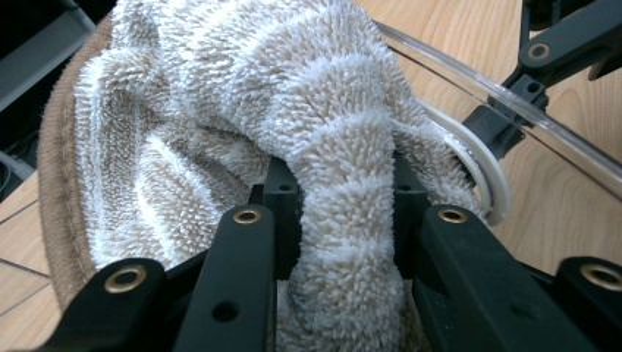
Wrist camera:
Operator: Which is at less depth: the point at [295, 269] or the point at [587, 206]? Use a full sentence.
Robot: In the comparison between the point at [295, 269] and the point at [587, 206], the closer to the camera is the point at [295, 269].
Operator: Is the point at [368, 162] less than 4 inches from the camera?
Robot: yes
Operator: Is the towel at [294, 96] in excess of 1 inch from the lens?
Robot: yes
Operator: camera to the point at [316, 106] distance pls
A rough figure will do. Use a full sentence.
Robot: The point at [316, 106] appears at a camera distance of 3 inches.
